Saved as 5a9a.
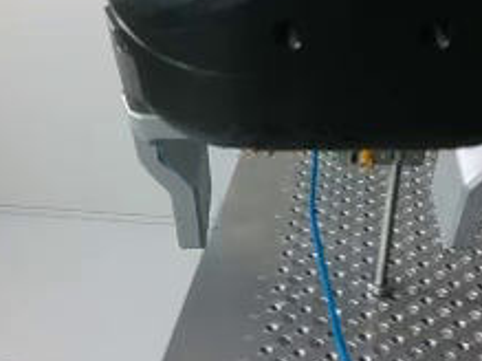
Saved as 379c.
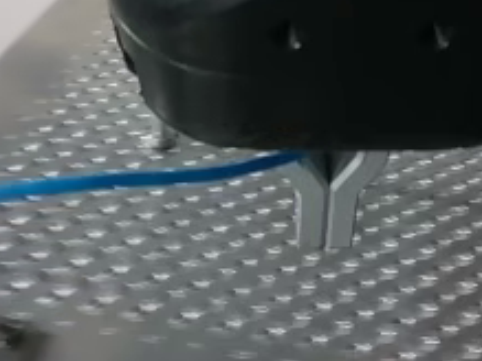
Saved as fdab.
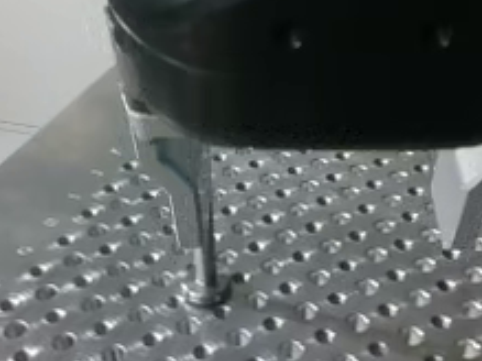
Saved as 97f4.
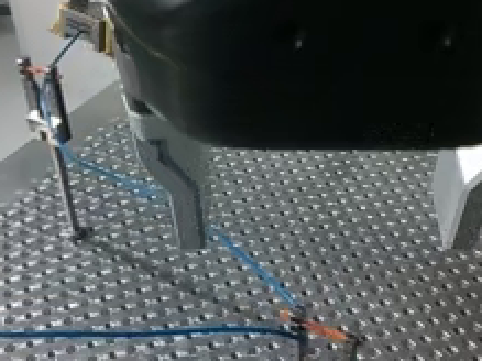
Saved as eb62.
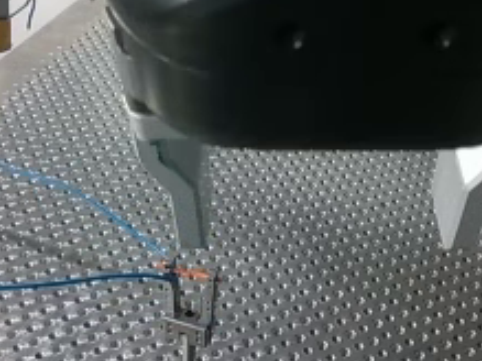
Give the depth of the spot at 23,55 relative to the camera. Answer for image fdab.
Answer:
Maybe 1.514 m.
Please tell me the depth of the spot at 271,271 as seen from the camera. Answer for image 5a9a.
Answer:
It's about 0.479 m away.
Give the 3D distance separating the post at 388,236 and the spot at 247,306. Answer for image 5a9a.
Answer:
0.105 m or so.
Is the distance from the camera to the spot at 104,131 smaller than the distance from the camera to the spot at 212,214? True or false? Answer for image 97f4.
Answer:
false
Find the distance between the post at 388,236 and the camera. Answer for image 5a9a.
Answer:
Estimated at 0.435 m.
